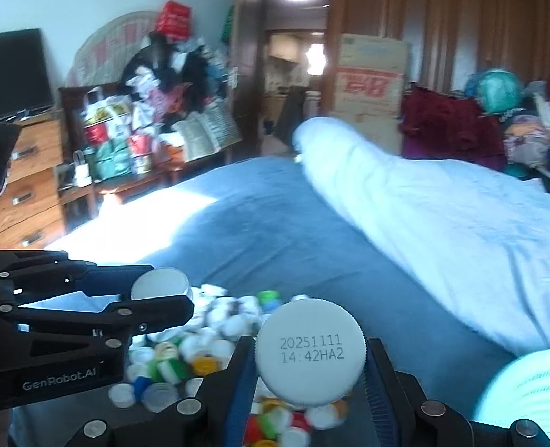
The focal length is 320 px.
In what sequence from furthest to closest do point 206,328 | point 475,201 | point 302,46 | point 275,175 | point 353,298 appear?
1. point 302,46
2. point 275,175
3. point 475,201
4. point 353,298
5. point 206,328

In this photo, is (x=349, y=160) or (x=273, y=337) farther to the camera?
(x=349, y=160)

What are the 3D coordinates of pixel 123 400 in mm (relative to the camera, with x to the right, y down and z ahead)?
(-180, 195, 302)

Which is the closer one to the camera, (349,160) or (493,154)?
(349,160)

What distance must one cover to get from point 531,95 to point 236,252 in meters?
1.890

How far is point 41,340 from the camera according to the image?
0.098 meters

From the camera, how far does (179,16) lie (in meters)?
1.856

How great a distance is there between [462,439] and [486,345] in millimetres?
531

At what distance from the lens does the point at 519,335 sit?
404 millimetres

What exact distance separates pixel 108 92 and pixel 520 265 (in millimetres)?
1975

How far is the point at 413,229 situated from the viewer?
29.22 inches

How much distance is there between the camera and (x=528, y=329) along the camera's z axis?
0.399 meters

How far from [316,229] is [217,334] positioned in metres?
0.464

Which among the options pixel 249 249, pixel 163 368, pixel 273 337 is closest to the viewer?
pixel 273 337

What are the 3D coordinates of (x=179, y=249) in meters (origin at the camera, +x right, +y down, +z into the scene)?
(-0.209, 0.054, 0.684)

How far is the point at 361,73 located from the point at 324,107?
0.365 m

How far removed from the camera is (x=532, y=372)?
25.6 centimetres

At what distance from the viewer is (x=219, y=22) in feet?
7.599

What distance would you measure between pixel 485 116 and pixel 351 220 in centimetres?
126.3

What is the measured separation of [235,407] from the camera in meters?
0.079

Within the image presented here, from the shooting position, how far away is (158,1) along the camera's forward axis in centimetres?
174.5

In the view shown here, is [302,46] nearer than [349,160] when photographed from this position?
No

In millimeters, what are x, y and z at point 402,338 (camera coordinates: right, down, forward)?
(205, 183, 470)
